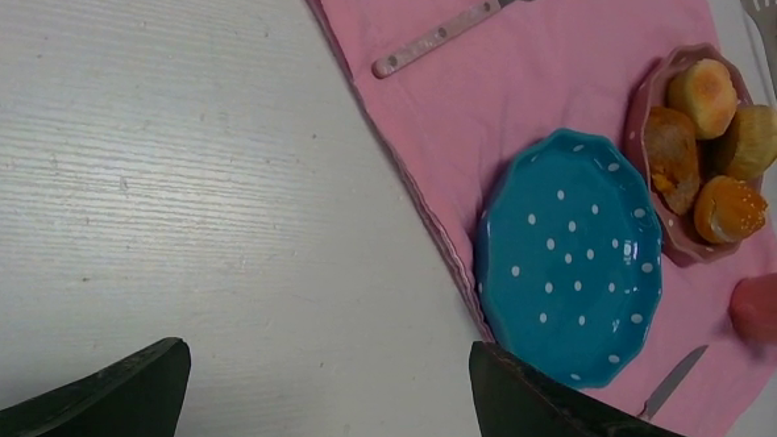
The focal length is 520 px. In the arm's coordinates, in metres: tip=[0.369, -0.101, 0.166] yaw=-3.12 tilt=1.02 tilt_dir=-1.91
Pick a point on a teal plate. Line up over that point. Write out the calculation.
Teal plate: pixel (568, 242)
Going straight down, the gripper lands at: (201, 333)
Offset right in the image ≈ 0.276 m
Offset up in the image ≈ 0.066 m
Image right, in the arm's axes = (cos(yaw), sin(yaw)) = (cos(-3.12), sin(-3.12)) = (-1.000, -0.022)
Image up, in the arm's axes = (-sin(yaw), cos(yaw)) = (0.022, -1.000)
Move = offset right × image right + offset up × image up = 0.276 × (-1.000, -0.022) + 0.066 × (0.022, -1.000) = (-0.275, -0.072) m
New position = tip + move = (0.369, -0.101) + (-0.275, -0.072) = (0.094, -0.173) m
Length of the move = √((-0.275)² + (-0.072)²) = 0.284 m
Already lined up (within 0.02 m)? 0.284 ≥ 0.02, so no
